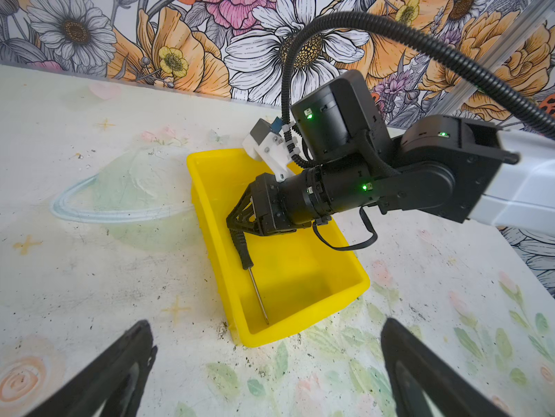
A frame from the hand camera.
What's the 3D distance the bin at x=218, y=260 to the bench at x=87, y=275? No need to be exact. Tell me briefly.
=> Around 15 centimetres, point to point.
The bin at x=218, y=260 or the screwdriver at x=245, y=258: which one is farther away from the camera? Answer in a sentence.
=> That would be the screwdriver.
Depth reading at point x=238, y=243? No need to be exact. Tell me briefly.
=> Maybe 33 centimetres.
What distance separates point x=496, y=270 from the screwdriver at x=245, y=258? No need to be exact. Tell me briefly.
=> Approximately 57 centimetres.
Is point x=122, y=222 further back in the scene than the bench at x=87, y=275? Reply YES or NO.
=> YES
